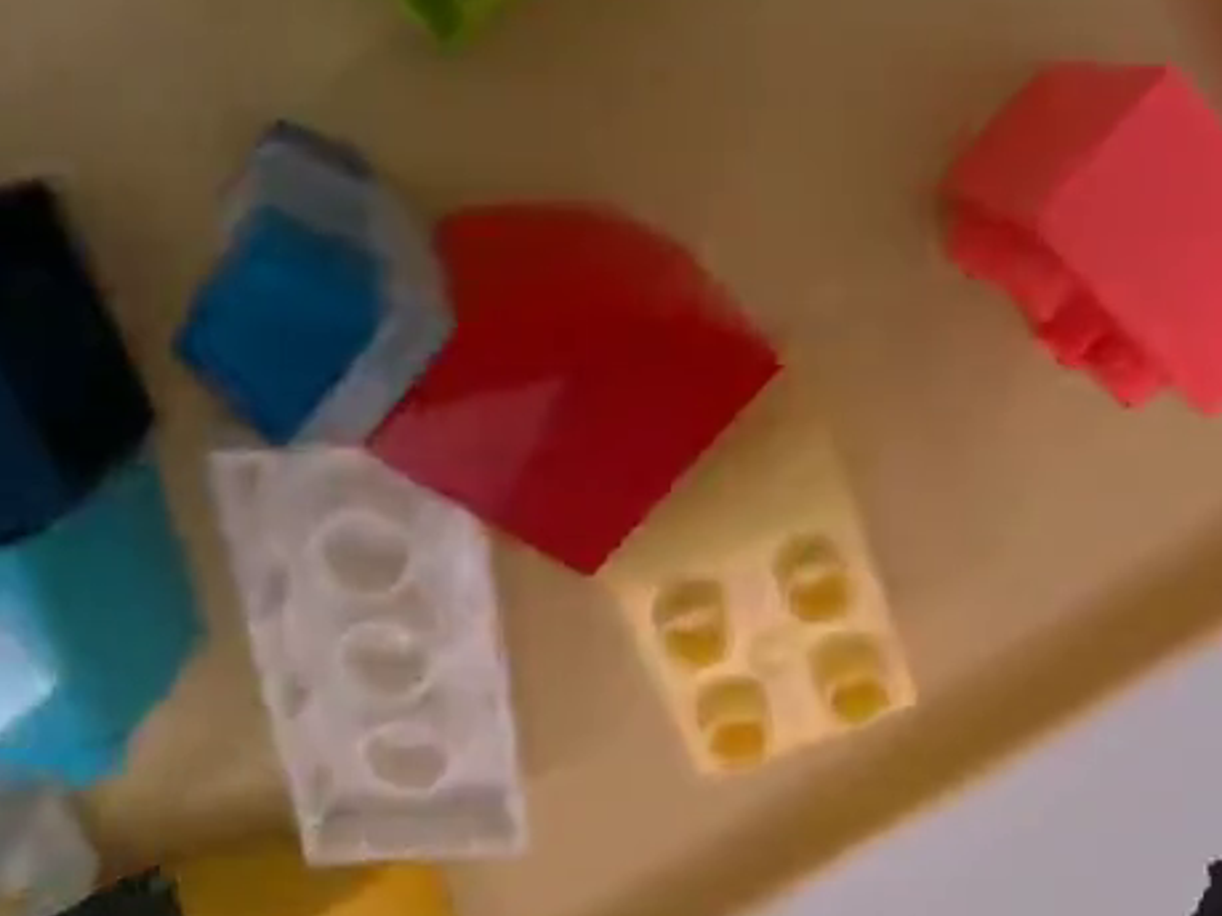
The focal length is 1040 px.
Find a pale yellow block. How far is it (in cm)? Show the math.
Pixel: (762, 629)
Endpoints: (631, 629), (864, 544)
Apparent span = √((864 - 631)² + (629 - 544)²) = 248 px
Real span ≈ 3.3 cm
Distance = focal length · real span / apparent span = 1040 · 3.3 / 248 = 13.8 cm
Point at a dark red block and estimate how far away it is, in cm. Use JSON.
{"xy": [579, 390], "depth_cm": 10.8}
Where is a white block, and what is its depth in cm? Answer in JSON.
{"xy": [371, 669], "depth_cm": 14.4}
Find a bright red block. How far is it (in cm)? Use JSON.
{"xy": [1175, 227], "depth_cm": 10.8}
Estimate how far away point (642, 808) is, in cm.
17.4
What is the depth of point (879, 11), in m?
0.126
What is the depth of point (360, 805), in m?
0.155
